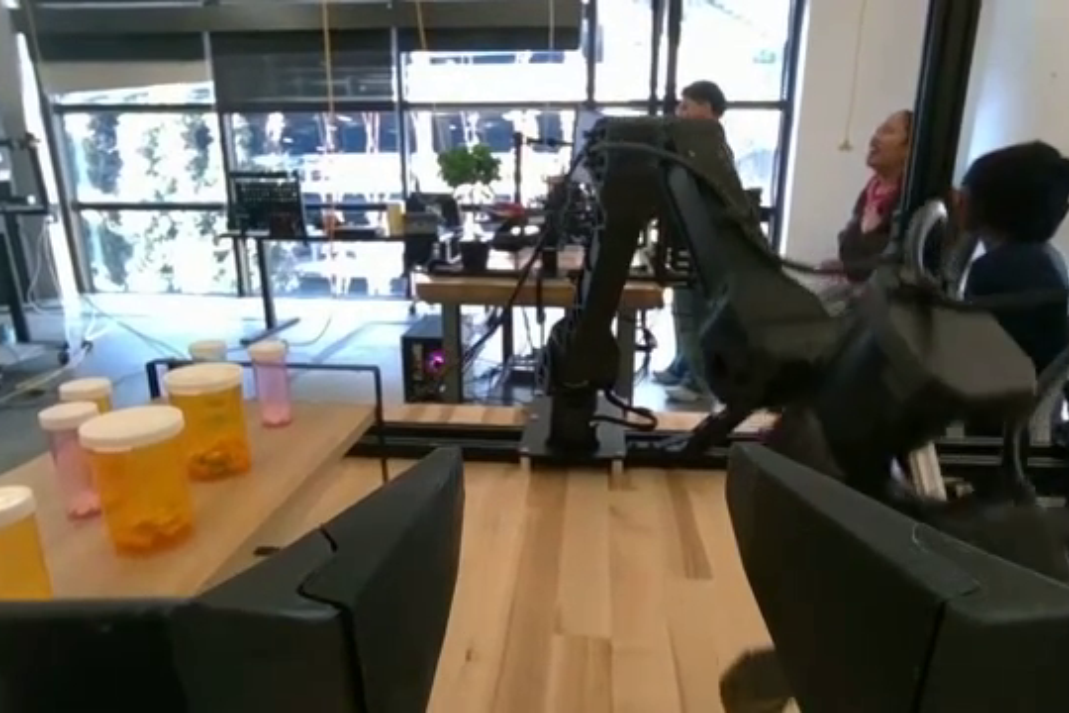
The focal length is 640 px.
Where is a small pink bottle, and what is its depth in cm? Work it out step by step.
Location: (68, 414)
Opposite edges: (68, 402), (70, 517)
Span in the image = √((70 − 68)² + (517 − 402)²) = 115 px
Actual span ≈ 6.7 cm
Depth = focal length × actual span / span in the image = 640 × 6.7 / 115 = 37.3 cm
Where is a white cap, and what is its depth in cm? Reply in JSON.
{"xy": [139, 426], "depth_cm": 31.5}
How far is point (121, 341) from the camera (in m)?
4.001
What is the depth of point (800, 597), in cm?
8.2
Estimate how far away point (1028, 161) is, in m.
1.543
